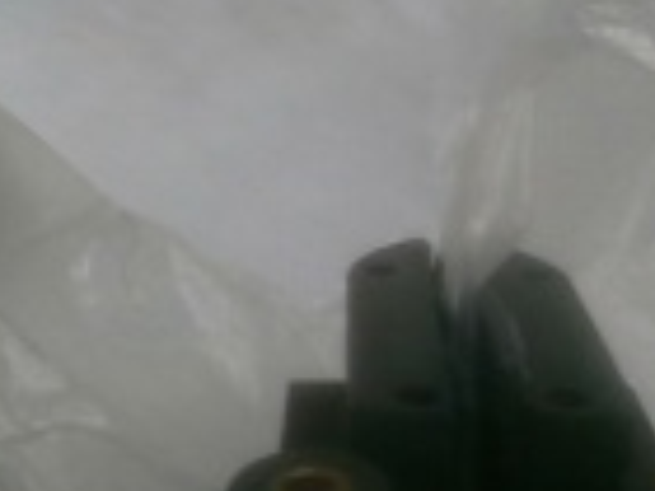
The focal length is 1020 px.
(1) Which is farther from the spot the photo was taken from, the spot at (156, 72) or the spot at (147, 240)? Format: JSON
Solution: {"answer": "spot at (156, 72)"}
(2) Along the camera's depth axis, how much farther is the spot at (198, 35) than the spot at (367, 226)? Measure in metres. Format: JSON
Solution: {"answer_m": 0.027}
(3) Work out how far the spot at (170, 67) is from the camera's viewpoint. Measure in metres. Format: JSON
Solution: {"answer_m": 0.180}
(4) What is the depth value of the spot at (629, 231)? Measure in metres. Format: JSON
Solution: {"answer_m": 0.153}
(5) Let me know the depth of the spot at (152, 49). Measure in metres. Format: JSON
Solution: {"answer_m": 0.183}
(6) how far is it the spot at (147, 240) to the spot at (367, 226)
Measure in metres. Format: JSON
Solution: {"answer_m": 0.037}
